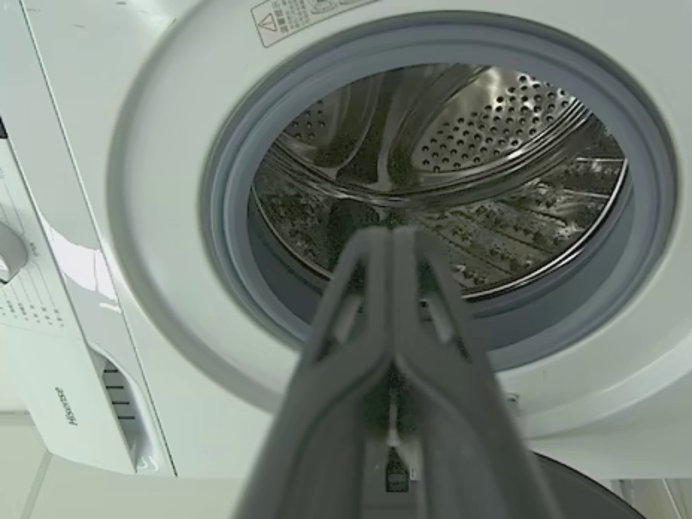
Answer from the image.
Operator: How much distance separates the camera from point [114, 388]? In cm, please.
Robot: 67.4 cm from the camera.
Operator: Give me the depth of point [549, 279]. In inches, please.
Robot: Approximately 25.6 in.
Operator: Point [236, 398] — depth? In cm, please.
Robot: Its depth is about 65.6 cm.
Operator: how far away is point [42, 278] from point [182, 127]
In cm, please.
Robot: Looks like 18.8 cm.
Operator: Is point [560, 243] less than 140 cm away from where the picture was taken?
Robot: Yes.
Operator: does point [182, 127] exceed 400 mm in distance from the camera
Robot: Yes.
